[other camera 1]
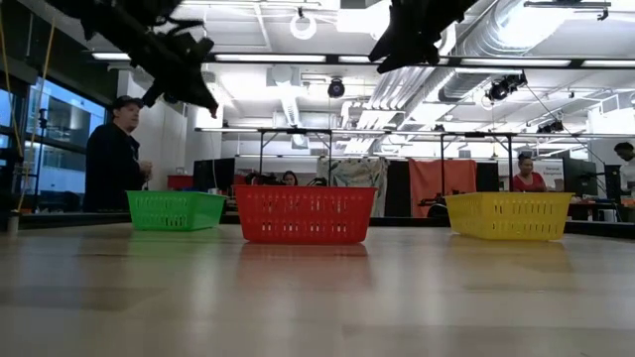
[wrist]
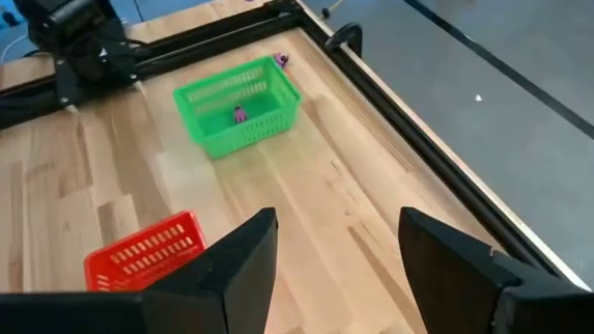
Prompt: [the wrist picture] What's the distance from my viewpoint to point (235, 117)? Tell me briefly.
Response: The depth is 0.51 m.

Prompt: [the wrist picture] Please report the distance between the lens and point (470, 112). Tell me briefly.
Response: Around 1.61 m.

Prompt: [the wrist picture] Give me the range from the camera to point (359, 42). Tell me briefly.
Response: Roughly 0.60 m.

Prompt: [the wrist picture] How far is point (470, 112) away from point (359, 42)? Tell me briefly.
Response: Best guess: 1.26 m.

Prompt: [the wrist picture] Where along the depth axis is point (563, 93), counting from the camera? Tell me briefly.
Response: About 1.63 m.

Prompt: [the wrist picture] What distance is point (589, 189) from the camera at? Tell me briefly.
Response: Around 1.33 m.

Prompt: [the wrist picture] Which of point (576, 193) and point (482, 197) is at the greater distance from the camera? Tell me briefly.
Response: Point (576, 193), it's more distant.

